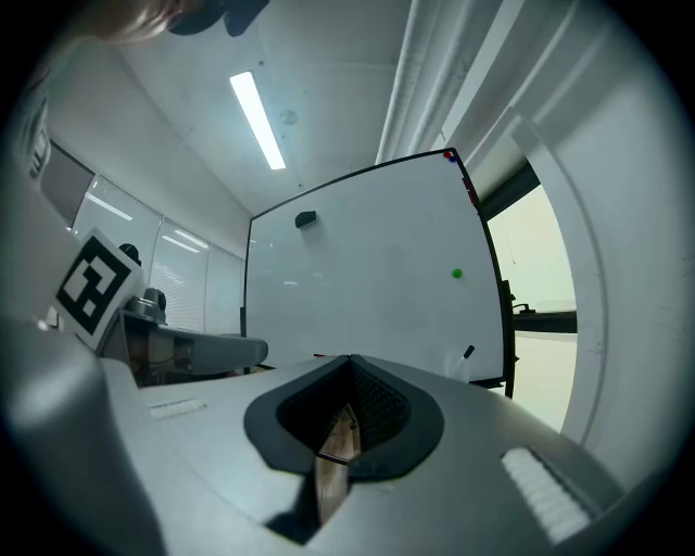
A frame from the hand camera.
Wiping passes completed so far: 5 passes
What's the range from the camera to the magnet at [455, 274] (centimetres)? 48.3 centimetres
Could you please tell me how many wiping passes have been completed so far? So far, 5 wiping passes have been completed.
Could you estimate how far pixel [472, 268] is from the camera (centimetres)? 46.1 centimetres
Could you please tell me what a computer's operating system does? An operating system manages a computer's hardware and lets other programs run on it.
Pixel [207, 351] to the magnet at [455, 274], how far (centimetres)? 60.5 centimetres
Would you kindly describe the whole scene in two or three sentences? A wide, rounded view shows a pale room with a large, mostly blank whiteboard in a dark frame. A grey gripper with black, textured fingers fills the foreground, and a black-and-white square marker is on the left. There are glass panels on the left and a bright opening on the right.
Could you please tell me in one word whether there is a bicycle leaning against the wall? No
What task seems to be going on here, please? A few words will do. Possibly working at a whiteboard
